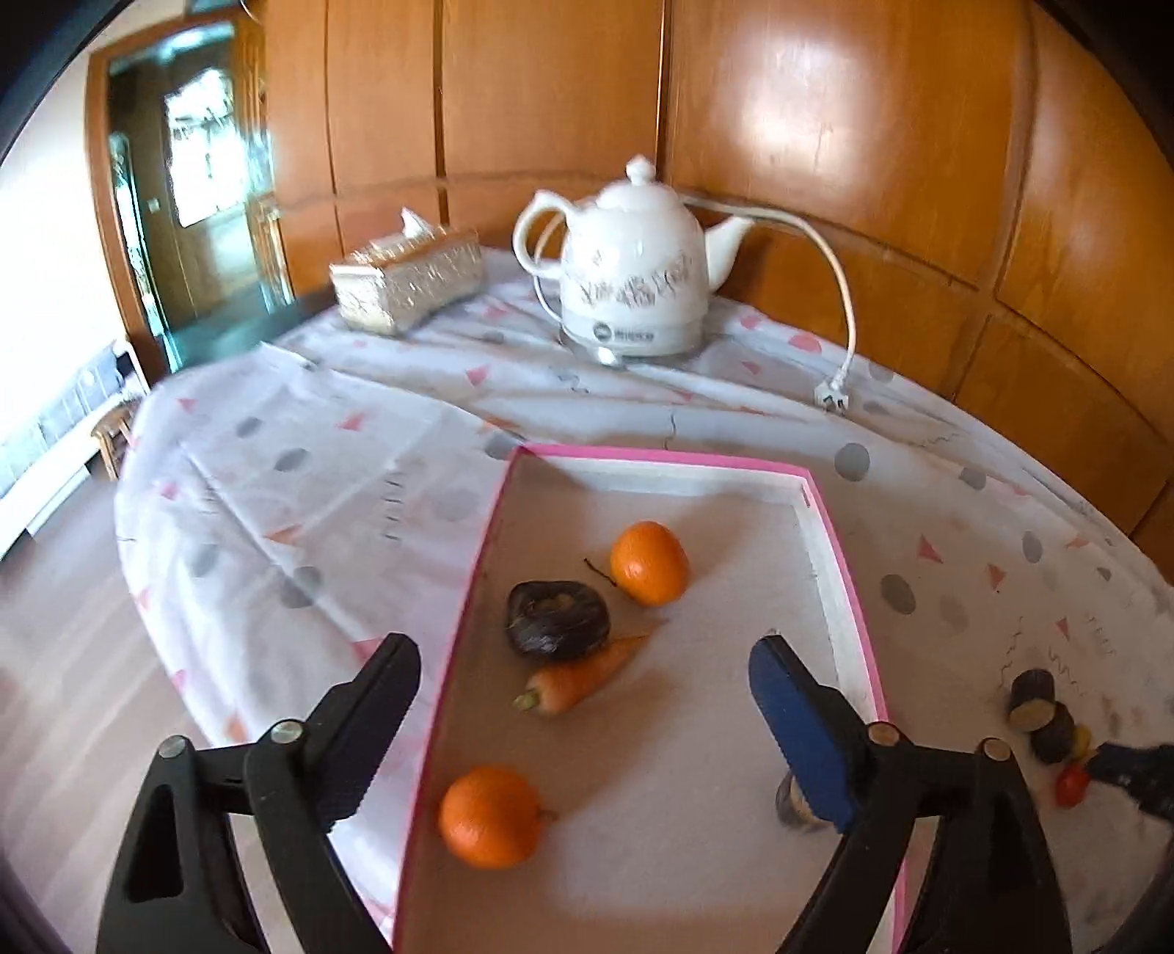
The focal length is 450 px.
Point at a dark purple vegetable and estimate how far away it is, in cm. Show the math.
Position in the image: (556, 621)
Edge pixels: (506, 621), (609, 621)
Size in the image = 609 - 506 = 103 px
True size ≈ 4.4 cm
Distance = focal length × true size / size in the image = 450 × 4.4 / 103 = 19.2 cm
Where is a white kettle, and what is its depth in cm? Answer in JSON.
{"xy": [637, 273], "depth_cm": 34.8}
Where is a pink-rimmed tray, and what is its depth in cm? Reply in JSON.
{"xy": [666, 846], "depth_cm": 14.1}
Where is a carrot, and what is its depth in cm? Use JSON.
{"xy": [556, 687], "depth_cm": 17.2}
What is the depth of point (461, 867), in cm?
13.2
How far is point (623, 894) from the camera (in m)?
0.13
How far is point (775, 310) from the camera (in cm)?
44.2
